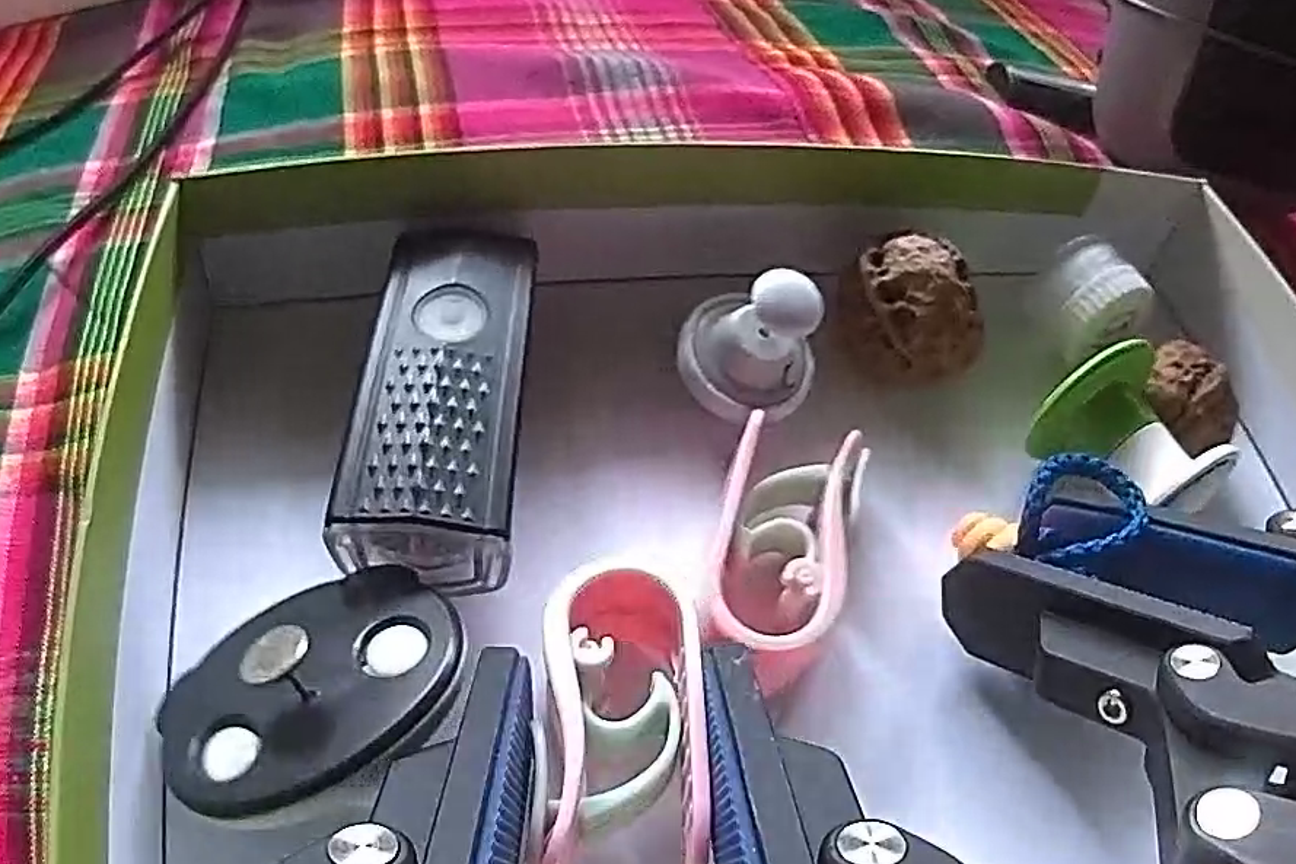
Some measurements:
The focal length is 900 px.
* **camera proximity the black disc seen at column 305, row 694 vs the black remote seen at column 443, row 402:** the black disc
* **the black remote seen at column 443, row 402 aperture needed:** 3 centimetres
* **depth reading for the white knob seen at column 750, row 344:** 15 centimetres
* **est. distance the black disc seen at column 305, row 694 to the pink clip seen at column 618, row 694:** 4 centimetres
